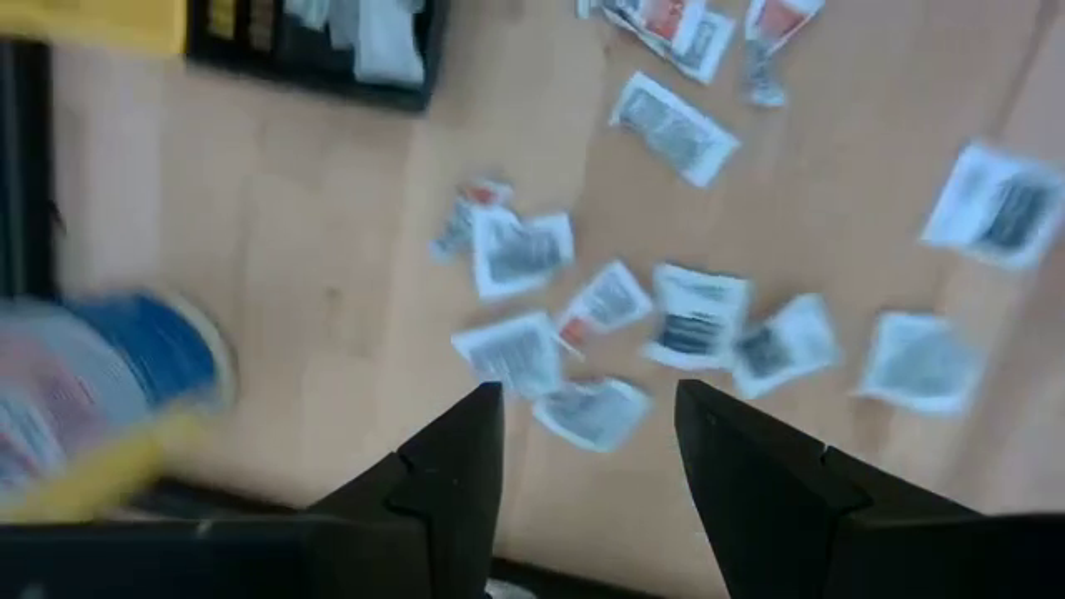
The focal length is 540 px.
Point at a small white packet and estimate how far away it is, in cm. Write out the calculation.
Location: (995, 217)
Opposite edges: (981, 258), (1014, 157)
Span in pixels = √((1014 - 981)² + (258 - 157)²) = 106 px
Actual span ≈ 5.0 cm
Distance = focal length × actual span / span in pixels = 540 × 5.0 / 106 = 25.5 cm
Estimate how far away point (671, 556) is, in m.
0.340
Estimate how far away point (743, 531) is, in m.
0.079
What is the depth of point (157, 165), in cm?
29.8
